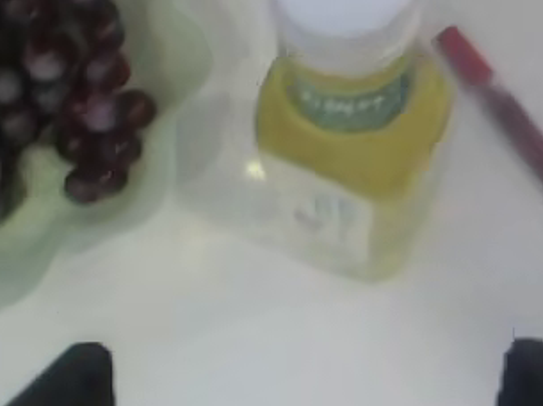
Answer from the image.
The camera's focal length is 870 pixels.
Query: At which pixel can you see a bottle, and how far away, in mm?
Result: <346, 113>, 256 millimetres
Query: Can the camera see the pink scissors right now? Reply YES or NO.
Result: NO
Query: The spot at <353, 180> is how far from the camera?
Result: 282 millimetres.
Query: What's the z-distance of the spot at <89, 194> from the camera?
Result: The depth is 412 millimetres.
